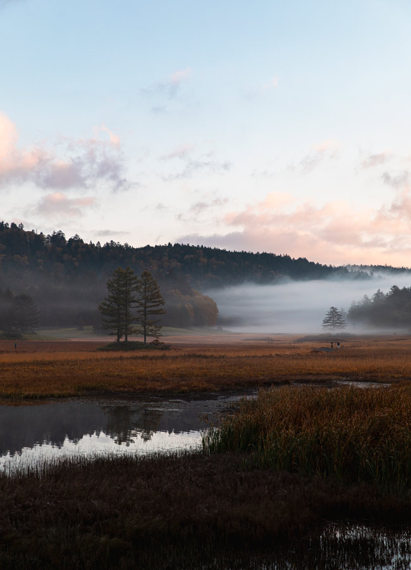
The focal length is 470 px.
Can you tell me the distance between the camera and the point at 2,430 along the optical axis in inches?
694

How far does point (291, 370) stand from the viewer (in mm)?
38844

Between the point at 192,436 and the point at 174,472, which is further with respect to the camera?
the point at 192,436

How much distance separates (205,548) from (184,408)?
16727 millimetres

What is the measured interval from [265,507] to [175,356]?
164 ft

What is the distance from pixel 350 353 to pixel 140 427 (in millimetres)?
46959

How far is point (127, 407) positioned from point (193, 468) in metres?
12.9

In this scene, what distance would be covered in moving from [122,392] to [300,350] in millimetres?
48569

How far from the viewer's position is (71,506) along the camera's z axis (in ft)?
28.2

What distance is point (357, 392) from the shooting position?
17766 millimetres

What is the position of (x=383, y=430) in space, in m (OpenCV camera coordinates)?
(4.77, 3.89, 12.55)

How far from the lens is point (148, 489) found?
971cm

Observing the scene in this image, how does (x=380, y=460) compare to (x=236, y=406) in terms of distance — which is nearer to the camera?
(x=380, y=460)

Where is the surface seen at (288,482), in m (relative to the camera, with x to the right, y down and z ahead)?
(1.82, 4.35, 10.31)

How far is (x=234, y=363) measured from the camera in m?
46.7

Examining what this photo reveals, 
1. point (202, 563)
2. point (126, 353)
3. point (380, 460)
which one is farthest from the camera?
point (126, 353)

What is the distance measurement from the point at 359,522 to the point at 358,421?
13.9 ft

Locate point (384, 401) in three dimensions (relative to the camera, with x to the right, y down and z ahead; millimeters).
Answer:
(6207, 4054, 16281)

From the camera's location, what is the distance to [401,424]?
40.5 feet

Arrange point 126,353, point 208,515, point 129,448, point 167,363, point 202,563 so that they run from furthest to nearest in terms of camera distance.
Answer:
point 126,353 → point 167,363 → point 129,448 → point 208,515 → point 202,563

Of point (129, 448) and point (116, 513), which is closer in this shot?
point (116, 513)

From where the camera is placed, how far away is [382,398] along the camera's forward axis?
658 inches

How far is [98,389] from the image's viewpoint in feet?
97.1
